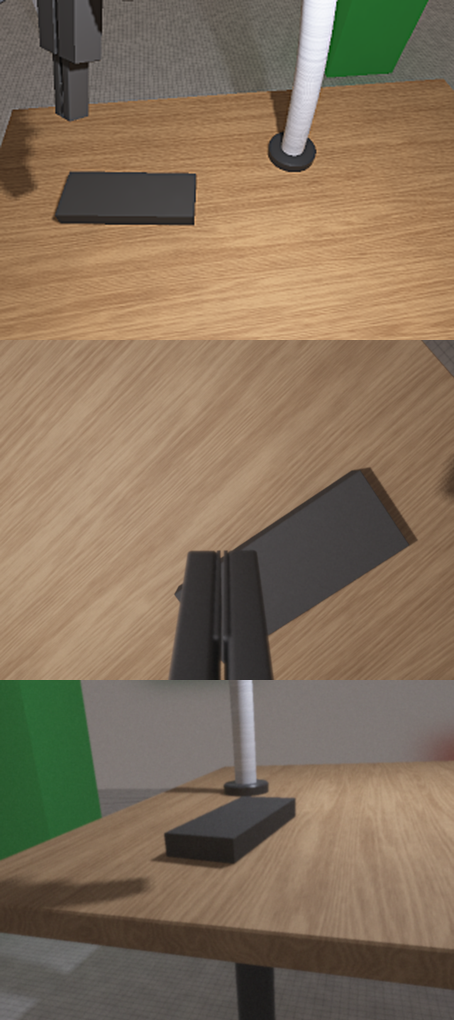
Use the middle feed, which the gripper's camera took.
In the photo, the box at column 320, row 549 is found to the right of the gripper.
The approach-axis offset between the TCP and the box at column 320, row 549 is 21 cm.
